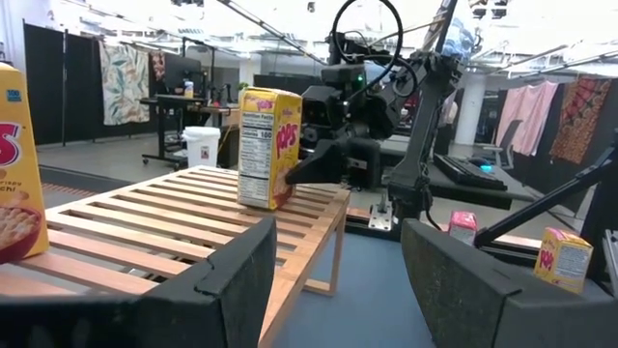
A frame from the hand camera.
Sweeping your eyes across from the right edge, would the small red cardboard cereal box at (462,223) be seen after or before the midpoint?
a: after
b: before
b: before
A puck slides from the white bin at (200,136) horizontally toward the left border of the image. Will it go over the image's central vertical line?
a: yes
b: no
b: no
